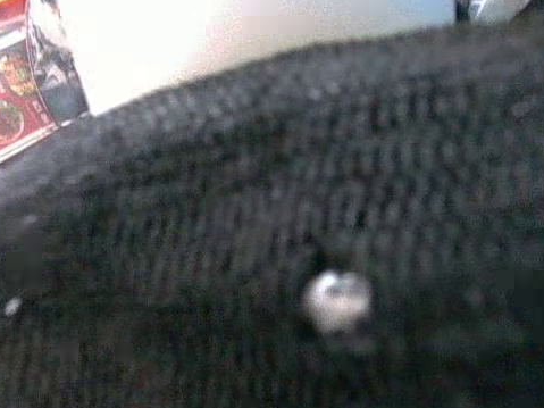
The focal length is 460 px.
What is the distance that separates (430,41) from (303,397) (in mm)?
52

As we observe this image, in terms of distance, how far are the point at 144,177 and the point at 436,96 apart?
4.1 centimetres

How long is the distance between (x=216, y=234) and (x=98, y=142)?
22mm

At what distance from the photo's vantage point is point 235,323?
0.064 m

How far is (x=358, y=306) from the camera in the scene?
6.0 centimetres

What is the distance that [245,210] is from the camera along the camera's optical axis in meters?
0.062

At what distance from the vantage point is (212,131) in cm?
6.2

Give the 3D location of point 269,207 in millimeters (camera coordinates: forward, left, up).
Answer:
(61, 0, 0)

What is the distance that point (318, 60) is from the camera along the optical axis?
0.066 metres

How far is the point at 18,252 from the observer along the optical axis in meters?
0.062

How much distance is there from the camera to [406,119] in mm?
61

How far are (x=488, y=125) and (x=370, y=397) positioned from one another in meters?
0.039

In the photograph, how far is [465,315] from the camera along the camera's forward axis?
0.059 meters

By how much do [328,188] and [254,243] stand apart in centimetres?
1.2

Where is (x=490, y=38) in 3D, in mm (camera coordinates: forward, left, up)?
(58, -28, 22)

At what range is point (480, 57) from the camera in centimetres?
5.9

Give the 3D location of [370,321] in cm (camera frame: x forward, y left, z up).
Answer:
(6.1, -1.3, -1.5)
